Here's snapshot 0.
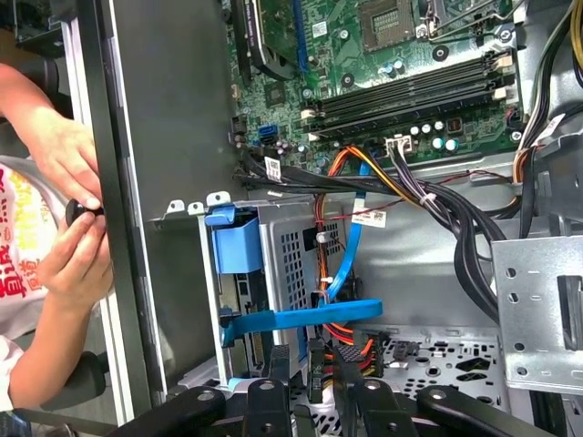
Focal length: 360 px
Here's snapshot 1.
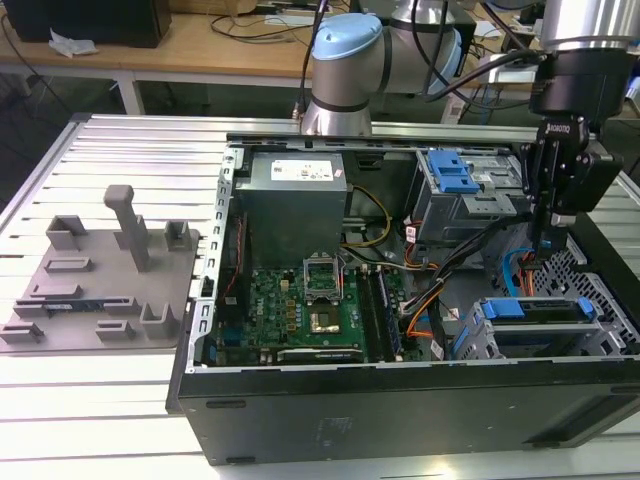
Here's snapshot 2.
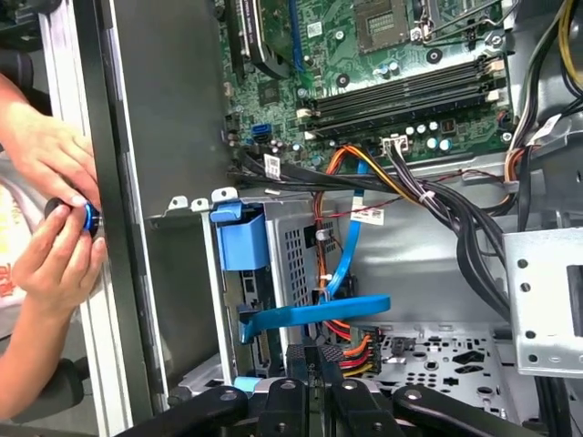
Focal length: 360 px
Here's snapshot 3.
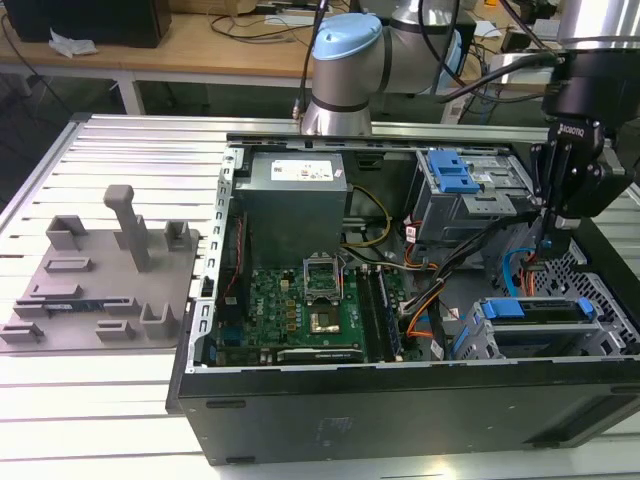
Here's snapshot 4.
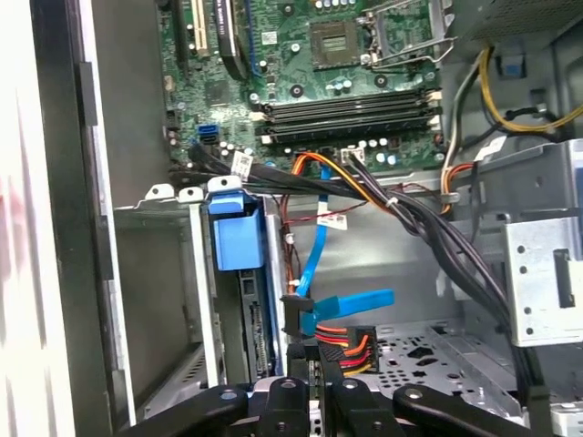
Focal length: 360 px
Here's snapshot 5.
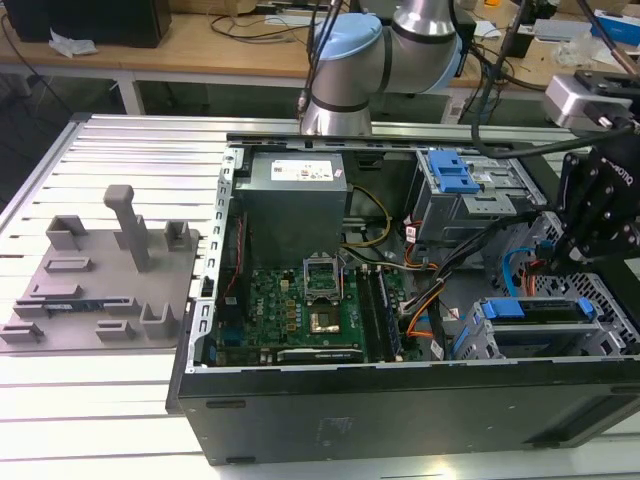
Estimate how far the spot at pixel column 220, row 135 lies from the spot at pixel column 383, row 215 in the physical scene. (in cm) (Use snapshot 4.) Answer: 16.6
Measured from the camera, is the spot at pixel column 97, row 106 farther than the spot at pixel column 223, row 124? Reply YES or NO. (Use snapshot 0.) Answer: NO
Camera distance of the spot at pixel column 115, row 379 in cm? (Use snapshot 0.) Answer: 52.6
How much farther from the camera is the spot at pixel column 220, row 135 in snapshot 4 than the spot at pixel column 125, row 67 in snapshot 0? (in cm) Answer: 9.7
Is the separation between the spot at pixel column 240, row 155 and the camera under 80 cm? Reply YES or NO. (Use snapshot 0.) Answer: YES
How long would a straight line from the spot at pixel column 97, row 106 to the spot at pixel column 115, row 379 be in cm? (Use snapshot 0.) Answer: 44.6
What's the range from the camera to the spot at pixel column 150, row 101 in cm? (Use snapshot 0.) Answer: 25.3
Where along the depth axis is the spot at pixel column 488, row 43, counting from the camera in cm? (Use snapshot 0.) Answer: 26.1
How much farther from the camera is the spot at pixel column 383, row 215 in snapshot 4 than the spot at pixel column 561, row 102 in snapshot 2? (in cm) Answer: 7.8
